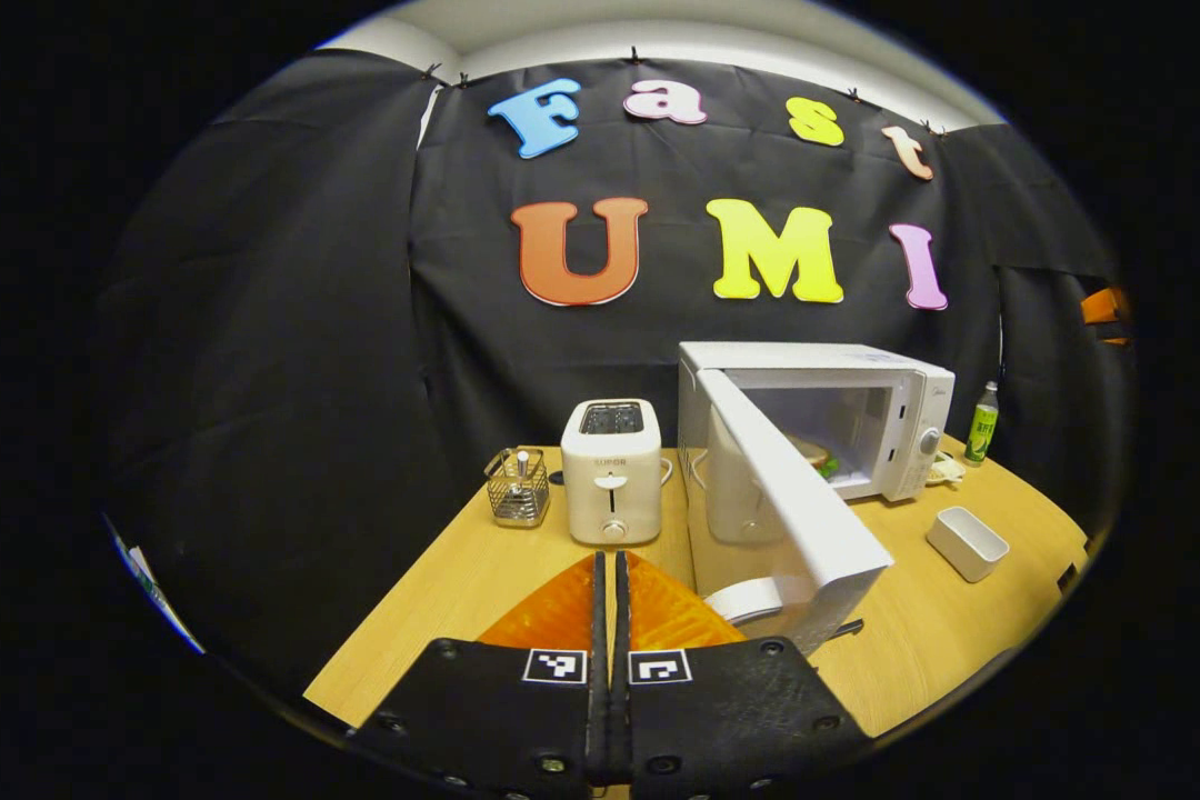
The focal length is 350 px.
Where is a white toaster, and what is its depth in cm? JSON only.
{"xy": [610, 442], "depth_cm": 39.1}
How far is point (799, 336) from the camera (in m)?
0.769
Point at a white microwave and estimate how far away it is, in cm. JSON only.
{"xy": [842, 403], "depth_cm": 53.6}
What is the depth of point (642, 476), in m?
0.386
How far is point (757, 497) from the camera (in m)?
0.145
